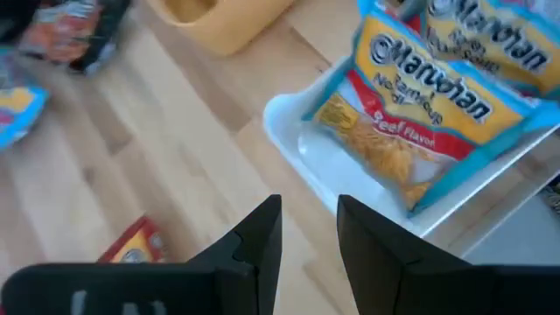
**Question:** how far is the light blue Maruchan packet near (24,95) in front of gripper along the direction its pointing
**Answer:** 10.3 inches

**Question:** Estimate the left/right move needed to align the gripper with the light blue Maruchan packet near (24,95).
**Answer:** left 13.3 inches

